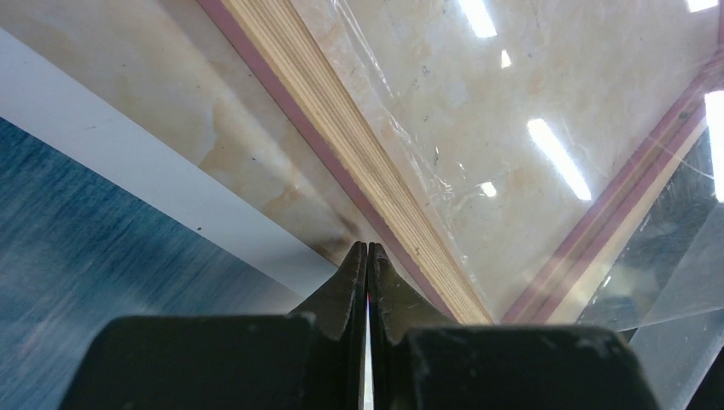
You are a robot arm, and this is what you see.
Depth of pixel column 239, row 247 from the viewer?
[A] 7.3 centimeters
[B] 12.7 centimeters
B

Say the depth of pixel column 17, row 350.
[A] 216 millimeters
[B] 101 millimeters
B

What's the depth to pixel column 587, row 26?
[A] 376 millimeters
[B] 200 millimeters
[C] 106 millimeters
B

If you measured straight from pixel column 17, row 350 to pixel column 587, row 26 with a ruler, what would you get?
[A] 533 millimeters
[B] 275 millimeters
B

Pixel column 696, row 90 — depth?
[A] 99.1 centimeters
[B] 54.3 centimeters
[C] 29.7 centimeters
C

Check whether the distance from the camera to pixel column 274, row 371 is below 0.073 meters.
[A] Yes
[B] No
A

